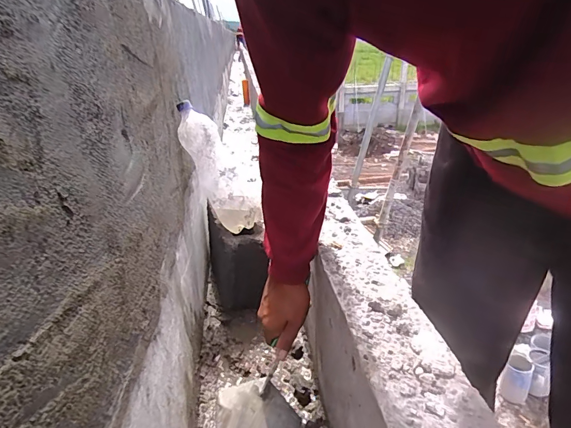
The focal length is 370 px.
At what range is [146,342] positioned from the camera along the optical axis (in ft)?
1.44

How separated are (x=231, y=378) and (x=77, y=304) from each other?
1.643ft

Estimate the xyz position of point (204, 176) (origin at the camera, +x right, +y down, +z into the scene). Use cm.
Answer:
(-18.8, -8.8, 86.7)

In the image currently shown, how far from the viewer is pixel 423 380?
338 millimetres

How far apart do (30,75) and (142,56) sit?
1.256 feet

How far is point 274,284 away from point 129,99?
13.03 inches

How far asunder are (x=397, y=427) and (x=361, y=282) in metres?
0.20

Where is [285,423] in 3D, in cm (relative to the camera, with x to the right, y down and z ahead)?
(0.0, 32.6, 58.1)

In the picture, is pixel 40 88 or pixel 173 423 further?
pixel 173 423

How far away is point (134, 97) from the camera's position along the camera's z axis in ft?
1.79

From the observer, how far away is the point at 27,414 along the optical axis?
220mm

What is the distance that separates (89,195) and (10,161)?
4.25 inches

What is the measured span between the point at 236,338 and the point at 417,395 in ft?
1.82

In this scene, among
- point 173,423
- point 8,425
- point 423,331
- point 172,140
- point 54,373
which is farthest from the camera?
point 172,140

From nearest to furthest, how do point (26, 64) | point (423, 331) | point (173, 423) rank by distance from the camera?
point (26, 64), point (423, 331), point (173, 423)

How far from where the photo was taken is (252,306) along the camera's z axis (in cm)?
89.6

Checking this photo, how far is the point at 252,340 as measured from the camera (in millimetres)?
807

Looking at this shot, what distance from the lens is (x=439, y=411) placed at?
31.3cm

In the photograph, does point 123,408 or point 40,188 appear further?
point 123,408

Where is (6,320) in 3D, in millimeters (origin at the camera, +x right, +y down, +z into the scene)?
(-162, 62, 217)

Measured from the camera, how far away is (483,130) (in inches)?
10.90

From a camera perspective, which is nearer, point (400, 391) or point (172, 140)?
point (400, 391)

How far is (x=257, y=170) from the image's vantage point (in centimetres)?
198.6
